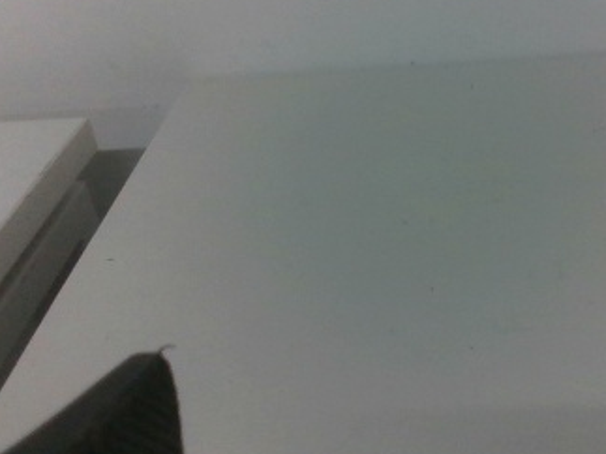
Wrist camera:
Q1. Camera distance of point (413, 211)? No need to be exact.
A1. about 46cm

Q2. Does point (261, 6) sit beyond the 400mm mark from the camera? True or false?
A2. true

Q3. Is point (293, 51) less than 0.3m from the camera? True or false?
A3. false

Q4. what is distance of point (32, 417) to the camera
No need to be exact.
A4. about 38cm

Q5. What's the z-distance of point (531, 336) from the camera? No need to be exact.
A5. about 36cm

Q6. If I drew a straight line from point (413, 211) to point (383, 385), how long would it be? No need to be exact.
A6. about 13cm

